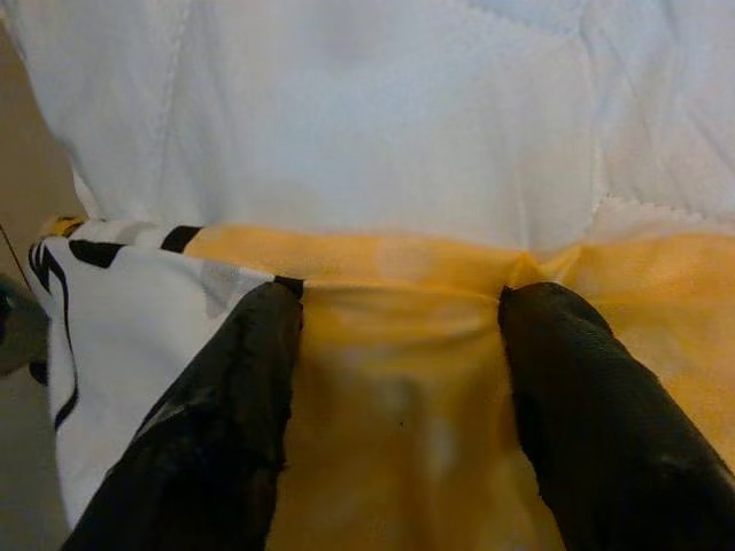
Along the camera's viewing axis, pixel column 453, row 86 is 4 inches out.
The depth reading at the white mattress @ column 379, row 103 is 4 inches.
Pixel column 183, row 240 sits 5 inches from the camera.
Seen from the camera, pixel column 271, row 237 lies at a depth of 4 inches.
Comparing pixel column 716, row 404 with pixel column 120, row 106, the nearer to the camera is pixel column 716, row 404.
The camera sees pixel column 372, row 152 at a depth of 4 inches.
